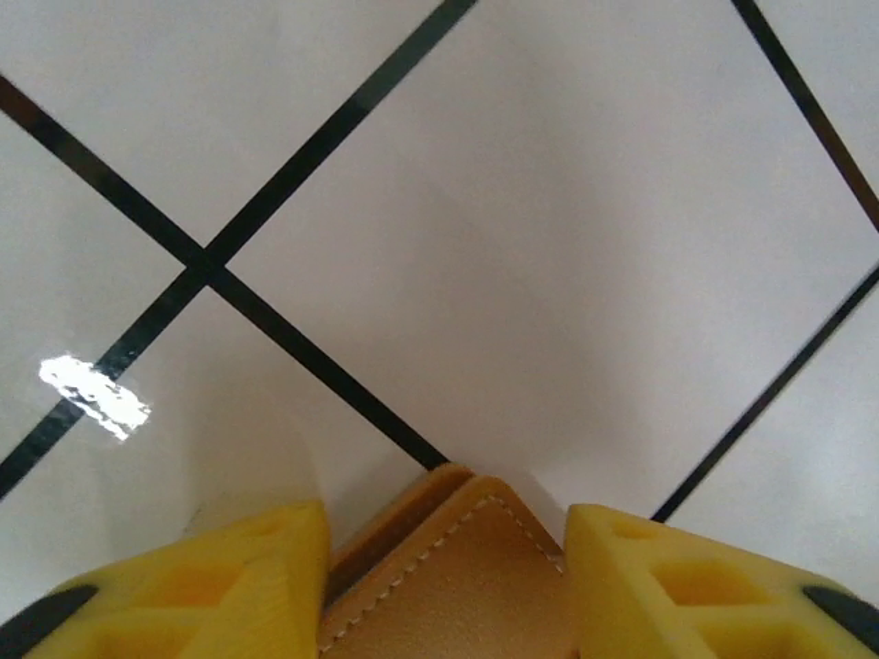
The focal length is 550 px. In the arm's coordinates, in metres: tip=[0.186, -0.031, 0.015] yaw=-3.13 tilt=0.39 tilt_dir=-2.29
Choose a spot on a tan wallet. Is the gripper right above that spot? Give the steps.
Tan wallet: at (453, 575)
Where the gripper would land: (445, 530)
Error right in the image ~ 0.001 m
Error up in the image ~ -0.008 m
Image right, in the arm's axes = (cos(yaw), sin(yaw)) = (cos(-3.13), sin(-3.13)) = (-1.000, -0.012)
Image up, in the arm's axes = (-sin(yaw), cos(yaw)) = (0.012, -1.000)
Move = error right * image right + error up * image up = 0.001 * (-1.000, -0.012) + (-0.008) * (0.012, -1.000) = (-0.001, 0.008) m
Target = tip + move = (0.186, -0.031) + (-0.001, 0.008) = (0.185, -0.023) m
Distance to move = sqrt((-0.001)**2 + 0.008**2) = 0.008 m
Lined up (within 0.02 m)? 0.008 < 0.02, so yes
